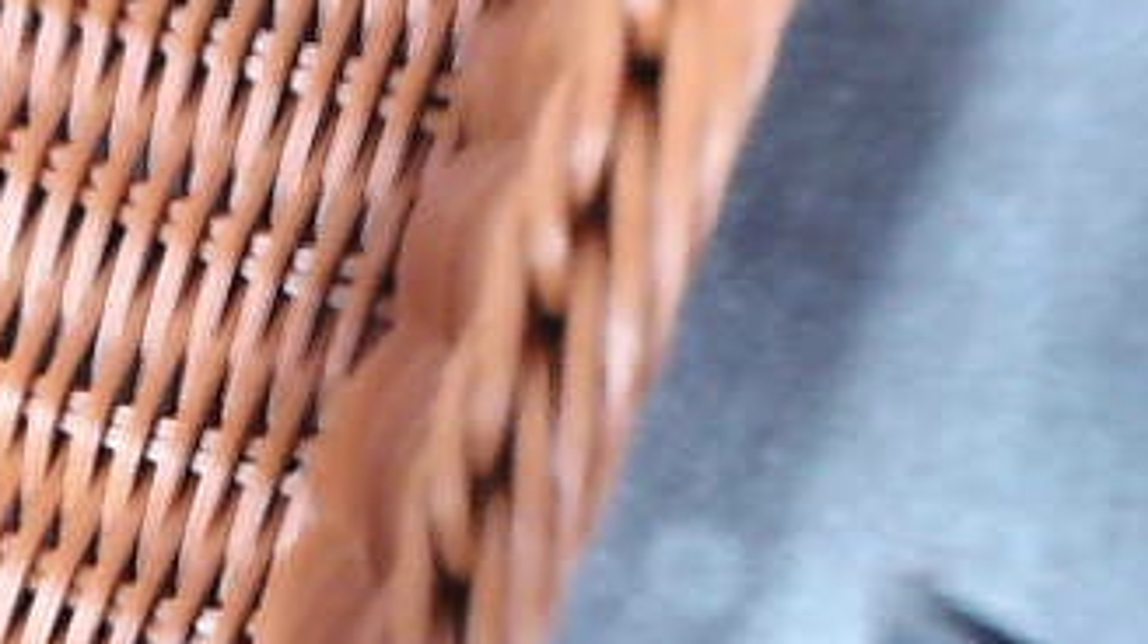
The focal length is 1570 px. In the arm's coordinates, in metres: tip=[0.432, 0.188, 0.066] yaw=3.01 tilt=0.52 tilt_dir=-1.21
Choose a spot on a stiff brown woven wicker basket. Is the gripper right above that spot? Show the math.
Stiff brown woven wicker basket: at (26, 29)
Where the gripper would land: (408, 607)
Gap right in the image ≈ -0.057 m
Gap up in the image ≈ 0.061 m
Image right, in the arm's axes = (cos(yaw), sin(yaw)) = (cos(3.01), sin(3.01)) = (-0.991, 0.131)
Image up, in the arm's axes = (-sin(yaw), cos(yaw)) = (-0.131, -0.991)
Move = gap right × image right + gap up × image up = -0.057 × (-0.991, 0.131) + 0.061 × (-0.131, -0.991) = (0.048, -0.068) m
Goal = tip + move = (0.432, 0.188) + (0.048, -0.068) = (0.480, 0.120) m
Length of the move = √(0.048² + (-0.068)²) = 0.083 m
Lined up (within 0.02 m)? 0.083 ≥ 0.02, so no
